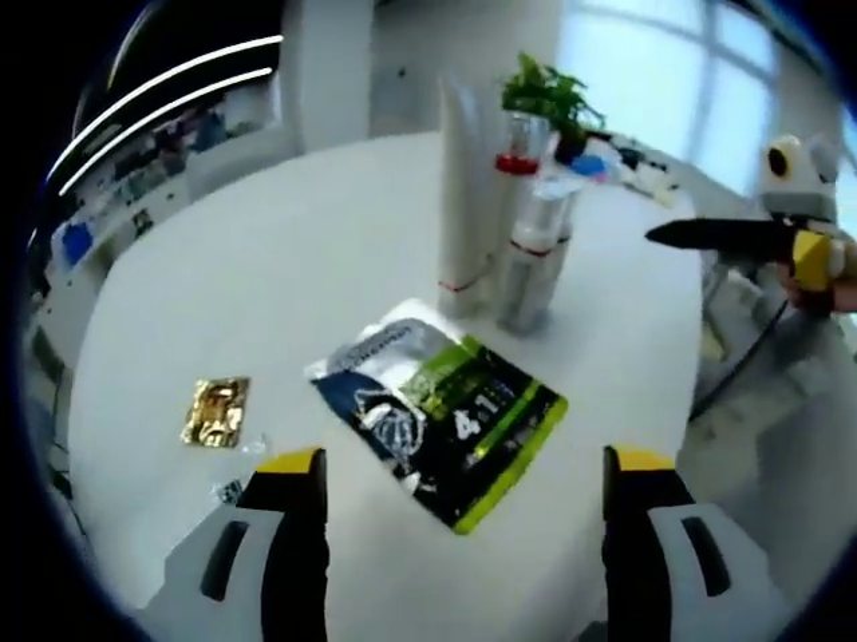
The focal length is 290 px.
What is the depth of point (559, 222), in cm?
17.3
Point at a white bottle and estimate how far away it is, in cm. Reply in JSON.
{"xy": [518, 306], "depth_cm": 21.3}
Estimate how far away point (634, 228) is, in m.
0.457
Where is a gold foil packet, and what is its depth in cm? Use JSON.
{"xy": [218, 407], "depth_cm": 16.2}
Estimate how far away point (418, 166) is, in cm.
59.1
